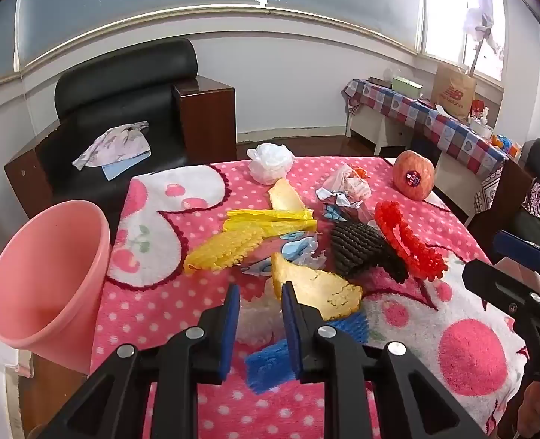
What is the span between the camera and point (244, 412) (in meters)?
0.123

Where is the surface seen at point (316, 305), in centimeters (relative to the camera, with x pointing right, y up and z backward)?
(3.5, -6.3, -16.0)

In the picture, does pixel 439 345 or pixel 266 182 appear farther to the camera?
pixel 266 182

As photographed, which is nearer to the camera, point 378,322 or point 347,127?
point 378,322

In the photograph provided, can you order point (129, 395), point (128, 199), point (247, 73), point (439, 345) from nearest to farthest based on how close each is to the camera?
point (129, 395) < point (439, 345) < point (128, 199) < point (247, 73)

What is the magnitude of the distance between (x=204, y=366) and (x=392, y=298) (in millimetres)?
208

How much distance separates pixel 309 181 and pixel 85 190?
71.6cm

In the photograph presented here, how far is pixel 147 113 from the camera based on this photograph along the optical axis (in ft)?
3.099

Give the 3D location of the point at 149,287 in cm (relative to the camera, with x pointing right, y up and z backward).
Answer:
(-11.8, -6.5, -19.8)

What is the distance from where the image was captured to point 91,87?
0.765m

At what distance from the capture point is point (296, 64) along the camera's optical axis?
134.3cm

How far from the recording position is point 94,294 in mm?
168

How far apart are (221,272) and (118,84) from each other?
1.204 metres

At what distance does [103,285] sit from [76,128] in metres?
1.100

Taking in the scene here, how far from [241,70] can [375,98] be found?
966mm

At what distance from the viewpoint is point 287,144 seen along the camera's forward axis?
1.651 metres

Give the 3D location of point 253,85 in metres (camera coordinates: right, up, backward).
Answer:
(-0.102, 0.894, -1.360)

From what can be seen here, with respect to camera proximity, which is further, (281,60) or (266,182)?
(281,60)

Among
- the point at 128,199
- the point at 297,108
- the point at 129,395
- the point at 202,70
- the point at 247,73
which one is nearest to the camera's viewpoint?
the point at 129,395

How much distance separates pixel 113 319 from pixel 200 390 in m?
0.102

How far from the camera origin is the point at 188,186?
318 mm

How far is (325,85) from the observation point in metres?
1.531

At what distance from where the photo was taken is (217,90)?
2.124 ft
